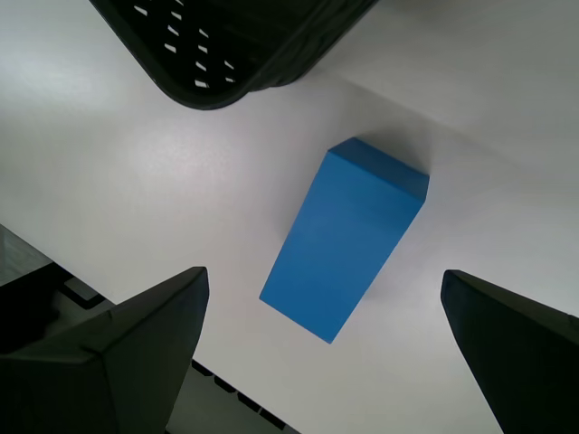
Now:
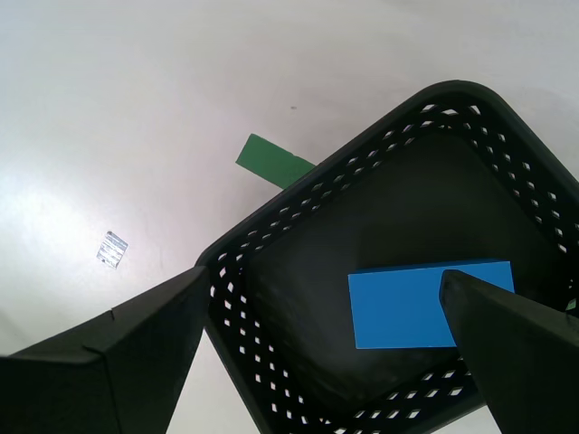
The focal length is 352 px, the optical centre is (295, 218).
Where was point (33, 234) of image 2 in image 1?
out of view
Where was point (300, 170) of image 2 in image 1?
out of view
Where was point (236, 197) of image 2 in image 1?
out of view
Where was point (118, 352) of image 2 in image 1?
on the gripper
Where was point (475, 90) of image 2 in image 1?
out of view
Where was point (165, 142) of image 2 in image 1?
out of view
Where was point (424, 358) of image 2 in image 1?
out of view
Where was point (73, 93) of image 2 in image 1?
out of view
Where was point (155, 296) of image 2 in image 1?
on the gripper
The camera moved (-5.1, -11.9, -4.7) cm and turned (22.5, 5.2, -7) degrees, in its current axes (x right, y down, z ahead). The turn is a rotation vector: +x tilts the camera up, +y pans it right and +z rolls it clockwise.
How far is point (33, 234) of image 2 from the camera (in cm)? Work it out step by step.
Same point in image 1: out of view, so can't triangulate
Estimated depth ≈ 30.2 cm
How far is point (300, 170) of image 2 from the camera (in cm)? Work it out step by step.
Same point in image 1: out of view, so can't triangulate
Estimated depth ≈ 24.2 cm
